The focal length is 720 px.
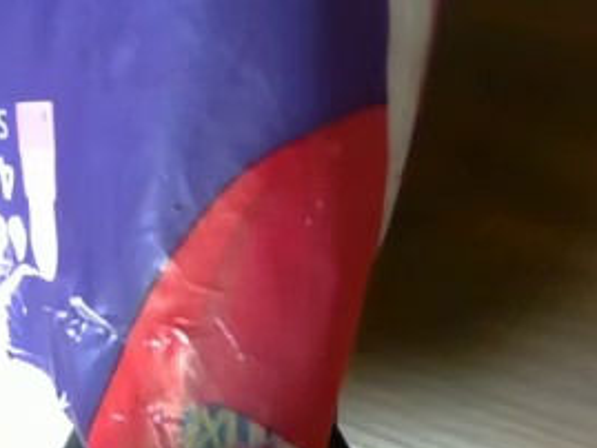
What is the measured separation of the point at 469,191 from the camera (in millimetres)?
158

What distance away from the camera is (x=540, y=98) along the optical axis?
0.152 m

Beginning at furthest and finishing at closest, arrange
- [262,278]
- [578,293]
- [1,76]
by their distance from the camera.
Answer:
[578,293]
[1,76]
[262,278]

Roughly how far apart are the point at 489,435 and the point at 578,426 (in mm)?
17

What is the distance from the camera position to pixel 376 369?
6.64 inches

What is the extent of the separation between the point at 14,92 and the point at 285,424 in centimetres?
5.4

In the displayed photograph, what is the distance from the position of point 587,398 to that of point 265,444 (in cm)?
10.5

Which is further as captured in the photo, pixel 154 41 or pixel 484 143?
pixel 484 143

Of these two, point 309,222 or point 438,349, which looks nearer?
point 309,222

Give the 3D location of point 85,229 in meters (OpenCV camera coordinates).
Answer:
(-0.024, 0.001, 0.080)

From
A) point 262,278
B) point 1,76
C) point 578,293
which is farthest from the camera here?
point 578,293

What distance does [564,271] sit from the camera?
6.02 inches

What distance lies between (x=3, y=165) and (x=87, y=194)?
0.067 ft

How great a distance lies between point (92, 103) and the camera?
7.8cm

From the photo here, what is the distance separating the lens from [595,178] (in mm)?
149

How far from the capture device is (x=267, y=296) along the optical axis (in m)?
0.067

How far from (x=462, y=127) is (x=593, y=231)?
0.105 ft

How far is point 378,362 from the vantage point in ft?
0.552

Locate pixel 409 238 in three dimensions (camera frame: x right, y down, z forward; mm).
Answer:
(23, 3, 163)

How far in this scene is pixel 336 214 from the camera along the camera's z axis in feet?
0.223

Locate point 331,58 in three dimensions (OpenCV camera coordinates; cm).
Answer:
(0.3, -1.5, 6.6)

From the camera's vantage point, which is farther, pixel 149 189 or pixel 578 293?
pixel 578 293

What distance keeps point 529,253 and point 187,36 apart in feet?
0.350
